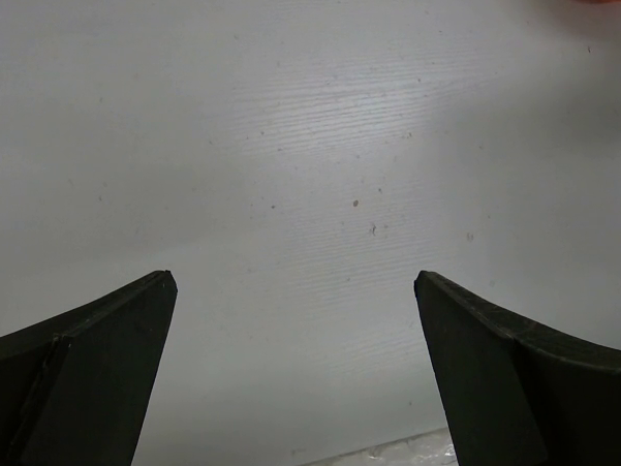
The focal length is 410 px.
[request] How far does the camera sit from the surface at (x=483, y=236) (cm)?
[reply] ~36.1 cm
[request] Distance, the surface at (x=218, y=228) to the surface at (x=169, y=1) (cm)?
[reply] ~19.3 cm
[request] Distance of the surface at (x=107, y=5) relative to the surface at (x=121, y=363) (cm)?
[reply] ~33.0 cm
